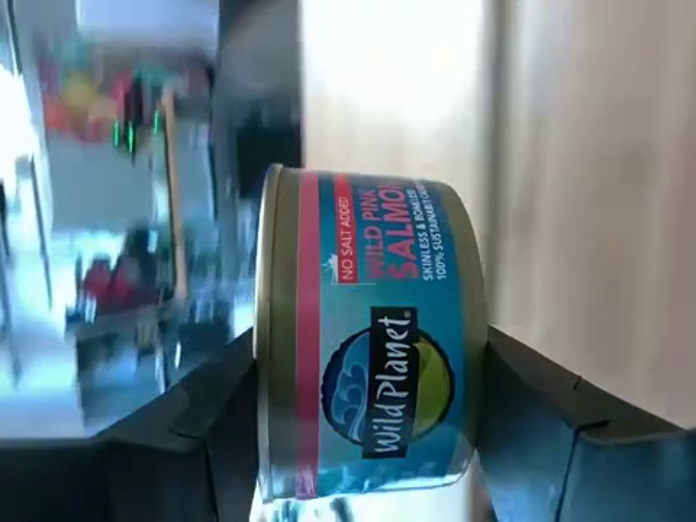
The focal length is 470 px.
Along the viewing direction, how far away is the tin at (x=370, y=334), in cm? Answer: The depth is 8.9 centimeters.
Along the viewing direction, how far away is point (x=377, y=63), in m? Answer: Depth: 0.540 meters.
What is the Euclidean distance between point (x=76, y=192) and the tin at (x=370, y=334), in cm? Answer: 422.1 centimeters or so.
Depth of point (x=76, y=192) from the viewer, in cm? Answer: That's 364.6 centimeters.
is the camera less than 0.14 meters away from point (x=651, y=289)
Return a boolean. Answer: false
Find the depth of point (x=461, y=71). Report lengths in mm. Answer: I'd estimate 416 millimeters.
